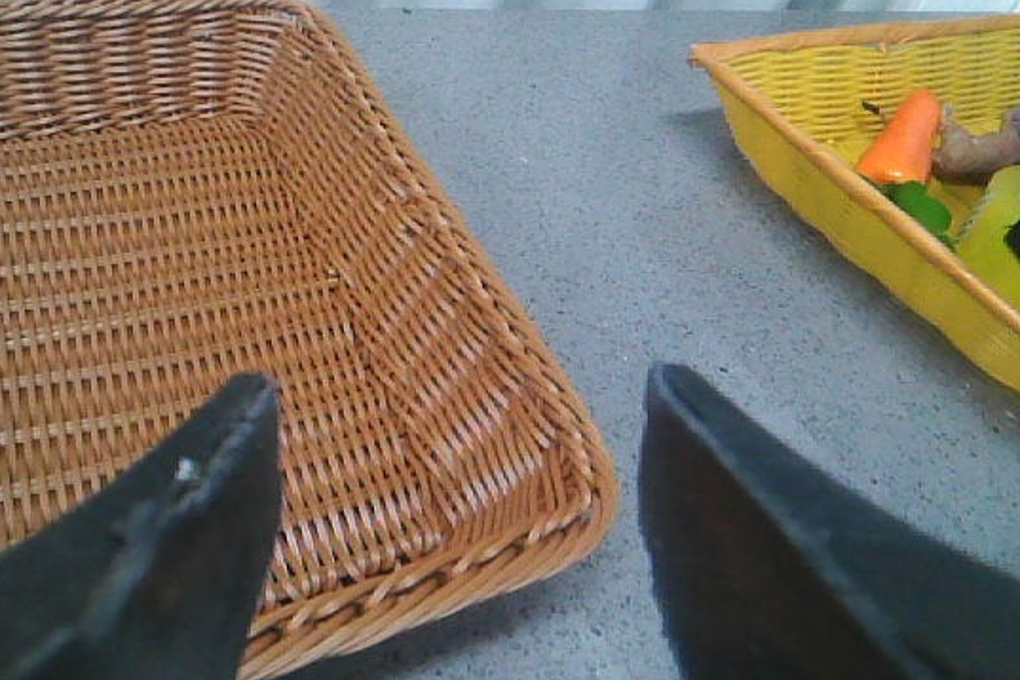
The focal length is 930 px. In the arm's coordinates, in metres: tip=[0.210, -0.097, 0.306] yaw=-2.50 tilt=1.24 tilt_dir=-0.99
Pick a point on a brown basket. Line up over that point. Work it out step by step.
Brown basket: pixel (130, 198)
Spot straight below the gripper: below the picture
Gap right in the picture ≈ -0.106 m
Gap up in the picture ≈ 0.251 m
Picture right, in the arm's axes = (cos(yaw), sin(yaw)) = (cos(-2.50), sin(-2.50)) = (-0.801, -0.598)
Picture up, in the arm's axes = (-sin(yaw), cos(yaw)) = (0.598, -0.801)
Move = gap right * picture right + gap up * picture up = -0.106 * (-0.801, -0.598) + 0.251 * (0.598, -0.801) = (0.235, -0.138) m
Target = tip + move = (0.210, -0.097) + (0.235, -0.138) = (0.445, -0.235) m
Length of the move = sqrt(0.235^2 + (-0.138)^2) = 0.273 m
Lined up to begin with (within 0.02 m)? 0.273 >= 0.02, so no
